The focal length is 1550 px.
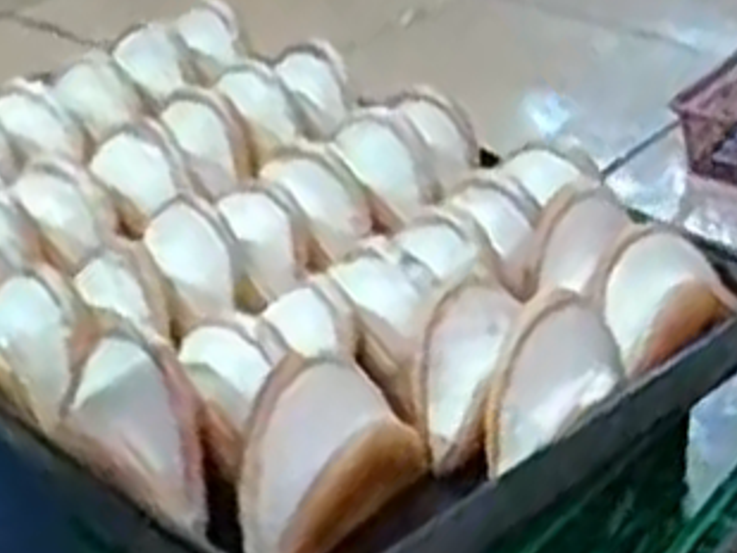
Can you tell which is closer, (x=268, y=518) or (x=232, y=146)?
(x=268, y=518)

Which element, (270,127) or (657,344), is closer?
(657,344)

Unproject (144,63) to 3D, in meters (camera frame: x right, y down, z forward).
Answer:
(-0.172, -0.164, 1.231)

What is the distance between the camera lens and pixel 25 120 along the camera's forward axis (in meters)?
1.17

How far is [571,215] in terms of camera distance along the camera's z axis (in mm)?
976

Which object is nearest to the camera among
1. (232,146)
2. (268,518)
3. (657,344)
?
(268,518)

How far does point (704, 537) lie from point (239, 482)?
27.1 cm

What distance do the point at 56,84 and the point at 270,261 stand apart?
0.994 ft

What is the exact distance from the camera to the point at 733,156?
1.49 m

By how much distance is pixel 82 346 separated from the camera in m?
0.92

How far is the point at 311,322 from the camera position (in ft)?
2.93

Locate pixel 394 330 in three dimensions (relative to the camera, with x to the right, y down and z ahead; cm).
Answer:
(1.6, 3.2, 91.9)

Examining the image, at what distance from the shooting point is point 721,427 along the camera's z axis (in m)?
1.24

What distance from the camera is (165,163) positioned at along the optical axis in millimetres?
1086

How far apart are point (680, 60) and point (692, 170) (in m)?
0.41

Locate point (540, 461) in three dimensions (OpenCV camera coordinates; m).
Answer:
(0.095, 0.102, 0.853)

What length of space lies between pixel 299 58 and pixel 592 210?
0.34 meters

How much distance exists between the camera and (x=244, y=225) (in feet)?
3.22

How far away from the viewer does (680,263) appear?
0.99 meters

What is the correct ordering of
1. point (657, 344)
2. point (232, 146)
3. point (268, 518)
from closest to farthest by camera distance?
point (268, 518), point (657, 344), point (232, 146)

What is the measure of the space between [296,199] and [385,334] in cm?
16.4

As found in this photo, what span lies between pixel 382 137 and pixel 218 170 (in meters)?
0.12
